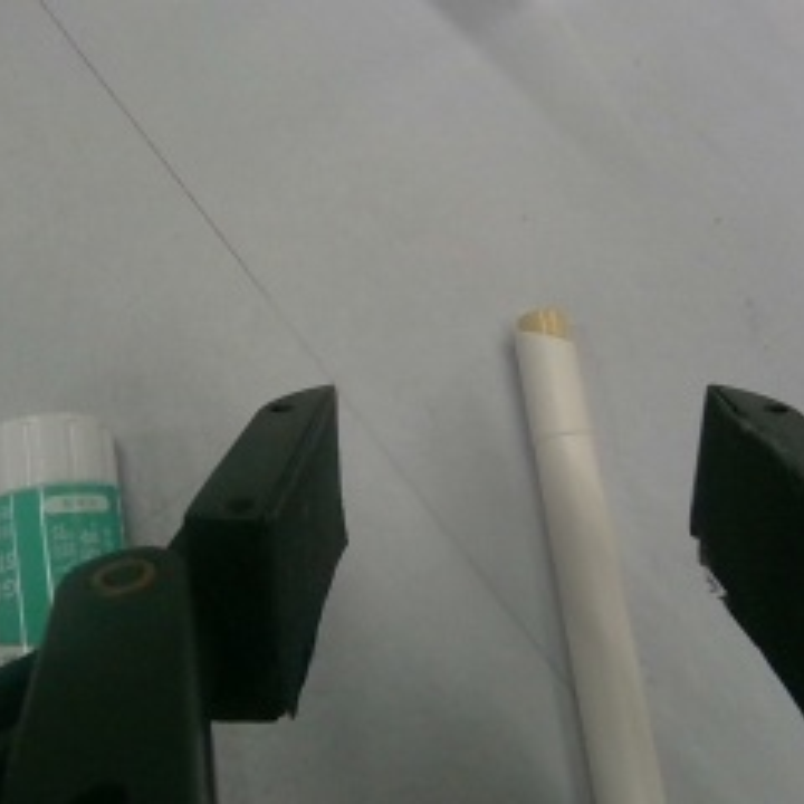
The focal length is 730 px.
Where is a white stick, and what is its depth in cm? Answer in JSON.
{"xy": [621, 748], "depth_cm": 13.4}
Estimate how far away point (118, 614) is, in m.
0.06
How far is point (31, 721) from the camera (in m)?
0.05
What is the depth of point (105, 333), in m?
0.17
